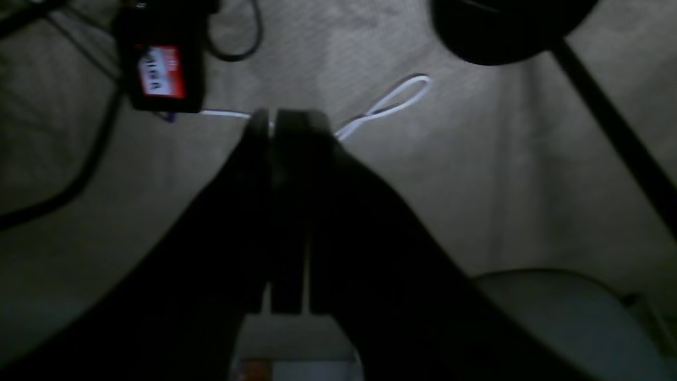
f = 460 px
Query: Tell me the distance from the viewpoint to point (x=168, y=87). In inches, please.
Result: 22.0
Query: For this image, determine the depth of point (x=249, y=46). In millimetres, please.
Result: 622
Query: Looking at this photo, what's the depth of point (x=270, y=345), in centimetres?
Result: 137.2
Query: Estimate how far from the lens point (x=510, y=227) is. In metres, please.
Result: 1.014
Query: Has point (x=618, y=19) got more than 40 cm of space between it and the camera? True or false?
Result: True.
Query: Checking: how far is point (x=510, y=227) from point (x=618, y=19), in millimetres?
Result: 473
